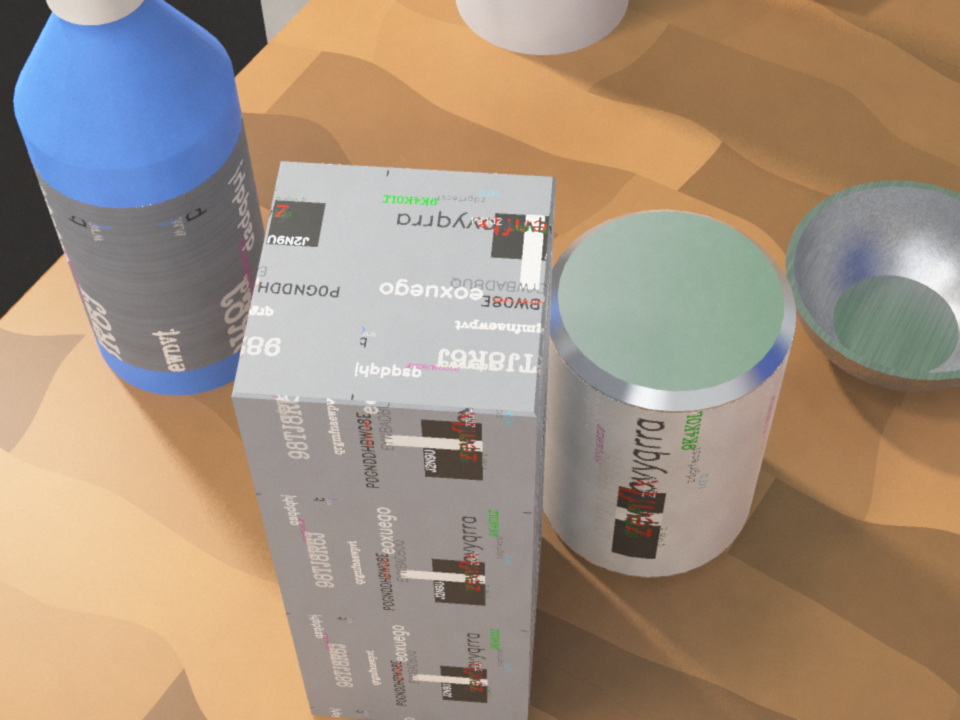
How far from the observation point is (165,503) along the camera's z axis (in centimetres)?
55.9

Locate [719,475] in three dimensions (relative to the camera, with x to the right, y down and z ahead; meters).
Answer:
(0.073, 0.035, 0.489)

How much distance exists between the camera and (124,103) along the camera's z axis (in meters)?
0.477

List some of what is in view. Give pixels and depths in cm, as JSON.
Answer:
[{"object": "box", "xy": [403, 432], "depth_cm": 36.8}, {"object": "can", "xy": [661, 388], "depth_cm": 45.2}]

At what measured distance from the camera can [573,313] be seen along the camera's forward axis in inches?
18.39

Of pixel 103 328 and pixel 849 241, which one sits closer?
pixel 103 328

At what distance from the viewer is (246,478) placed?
22.23 inches

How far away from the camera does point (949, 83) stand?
67.0 cm

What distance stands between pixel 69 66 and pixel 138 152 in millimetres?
32

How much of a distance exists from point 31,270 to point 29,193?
60 mm

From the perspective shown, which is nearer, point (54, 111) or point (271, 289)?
point (271, 289)

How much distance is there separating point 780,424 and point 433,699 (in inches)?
6.57

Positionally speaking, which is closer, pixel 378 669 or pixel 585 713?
pixel 378 669

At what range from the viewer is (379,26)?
0.693m

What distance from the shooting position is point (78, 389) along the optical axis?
0.587 meters

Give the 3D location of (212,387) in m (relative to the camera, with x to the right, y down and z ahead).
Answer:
(-0.097, 0.010, 0.585)

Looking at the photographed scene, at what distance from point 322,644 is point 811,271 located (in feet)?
0.786

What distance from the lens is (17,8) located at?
90.9cm
